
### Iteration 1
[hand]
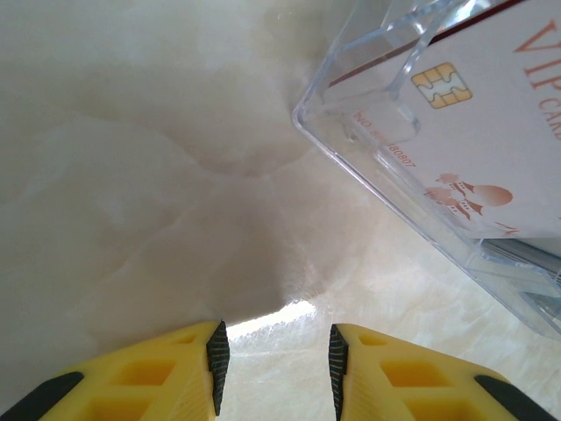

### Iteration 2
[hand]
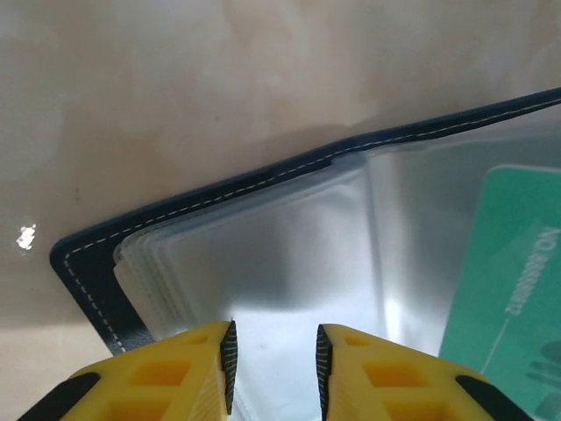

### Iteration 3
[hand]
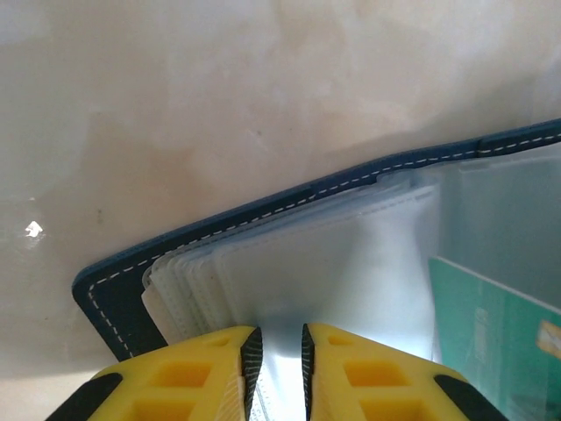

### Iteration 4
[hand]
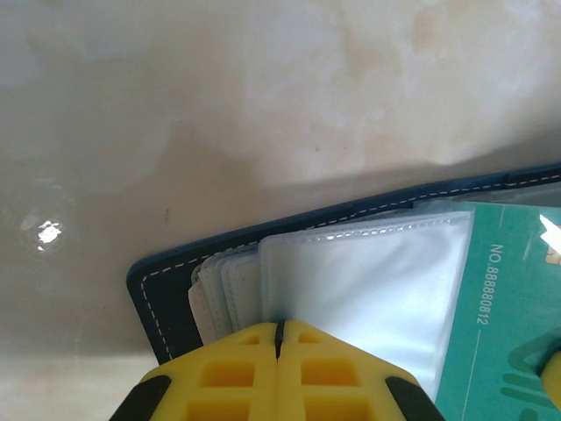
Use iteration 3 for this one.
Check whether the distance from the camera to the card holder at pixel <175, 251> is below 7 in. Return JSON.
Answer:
{"value": true}
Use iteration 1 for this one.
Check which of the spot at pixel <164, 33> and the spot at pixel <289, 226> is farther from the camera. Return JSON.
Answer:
{"value": "spot at pixel <289, 226>"}
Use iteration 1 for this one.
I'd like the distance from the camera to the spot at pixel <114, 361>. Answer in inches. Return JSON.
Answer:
{"value_in": 2.7}
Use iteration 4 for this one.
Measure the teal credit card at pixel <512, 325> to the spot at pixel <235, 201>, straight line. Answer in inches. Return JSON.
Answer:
{"value_in": 3.2}
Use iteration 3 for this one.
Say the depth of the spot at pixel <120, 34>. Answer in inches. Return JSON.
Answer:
{"value_in": 2.3}
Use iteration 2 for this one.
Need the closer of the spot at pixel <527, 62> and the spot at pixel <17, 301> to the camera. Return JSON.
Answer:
{"value": "spot at pixel <17, 301>"}
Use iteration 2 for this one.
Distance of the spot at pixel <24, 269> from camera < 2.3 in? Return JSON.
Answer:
{"value": false}
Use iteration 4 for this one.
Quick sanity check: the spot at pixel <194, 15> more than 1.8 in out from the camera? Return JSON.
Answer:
{"value": true}
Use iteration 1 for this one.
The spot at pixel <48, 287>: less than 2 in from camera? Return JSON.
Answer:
{"value": false}
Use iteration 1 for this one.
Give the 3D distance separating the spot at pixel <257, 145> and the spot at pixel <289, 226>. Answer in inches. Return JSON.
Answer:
{"value_in": 1.0}
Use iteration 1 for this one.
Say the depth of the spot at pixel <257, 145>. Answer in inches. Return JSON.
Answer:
{"value_in": 3.4}
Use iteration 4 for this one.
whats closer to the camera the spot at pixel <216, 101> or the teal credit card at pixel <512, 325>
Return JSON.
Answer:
{"value": "spot at pixel <216, 101>"}
